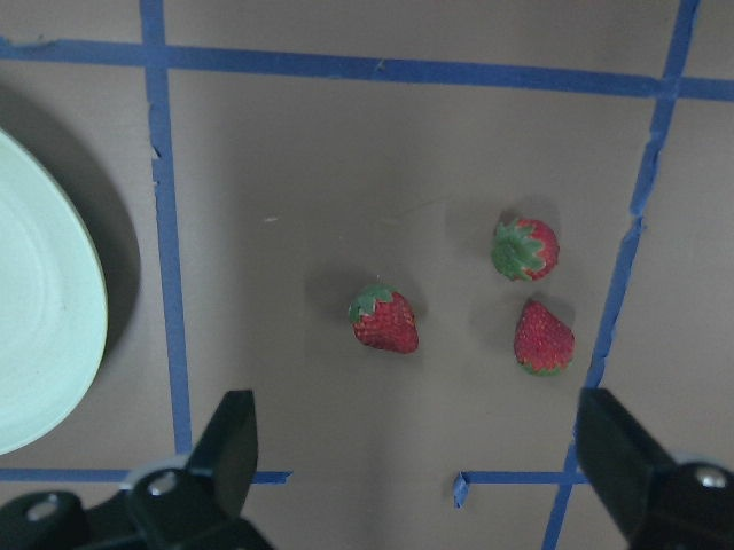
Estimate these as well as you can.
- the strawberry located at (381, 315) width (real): 3 cm
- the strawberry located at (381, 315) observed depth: 26 cm
